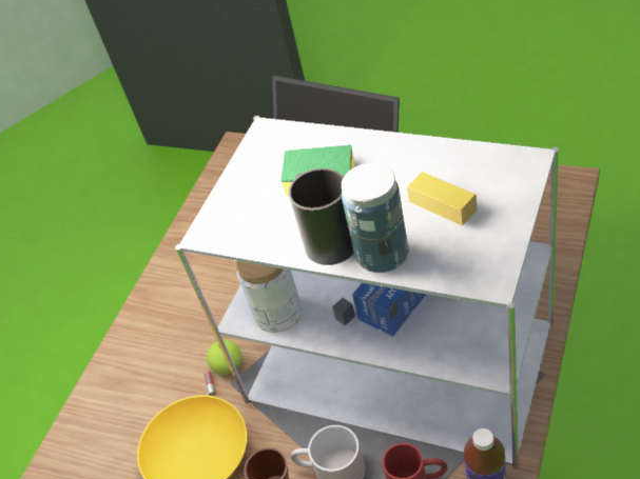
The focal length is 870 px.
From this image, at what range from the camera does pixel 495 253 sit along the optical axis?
1.19m

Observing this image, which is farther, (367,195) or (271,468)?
(271,468)

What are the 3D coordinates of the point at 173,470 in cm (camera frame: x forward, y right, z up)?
(154.2, -26.0, -40.9)

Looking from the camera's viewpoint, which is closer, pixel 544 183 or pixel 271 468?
pixel 544 183

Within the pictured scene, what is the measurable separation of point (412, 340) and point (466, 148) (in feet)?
1.02

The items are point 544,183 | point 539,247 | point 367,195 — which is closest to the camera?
point 367,195

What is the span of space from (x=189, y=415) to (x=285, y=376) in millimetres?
190

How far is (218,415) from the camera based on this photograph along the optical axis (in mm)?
1583

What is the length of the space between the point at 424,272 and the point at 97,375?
82.3cm

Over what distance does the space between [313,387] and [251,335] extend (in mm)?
225

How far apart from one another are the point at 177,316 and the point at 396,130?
1.994 feet

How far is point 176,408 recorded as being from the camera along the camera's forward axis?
158.8cm

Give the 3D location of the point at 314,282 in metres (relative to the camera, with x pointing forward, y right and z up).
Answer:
(1.491, -0.009, -0.074)

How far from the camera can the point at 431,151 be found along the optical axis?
1.35m

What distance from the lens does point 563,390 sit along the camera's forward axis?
2.36m

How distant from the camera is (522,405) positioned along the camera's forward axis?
1.50 metres

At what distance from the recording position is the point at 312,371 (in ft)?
5.34

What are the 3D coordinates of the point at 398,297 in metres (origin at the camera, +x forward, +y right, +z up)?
(1.349, 0.121, -0.090)

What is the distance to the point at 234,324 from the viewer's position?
1.46 meters

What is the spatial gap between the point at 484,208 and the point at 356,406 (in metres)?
0.49

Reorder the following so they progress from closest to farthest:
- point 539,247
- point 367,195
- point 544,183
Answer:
point 367,195, point 544,183, point 539,247

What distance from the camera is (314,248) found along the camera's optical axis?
120.6cm
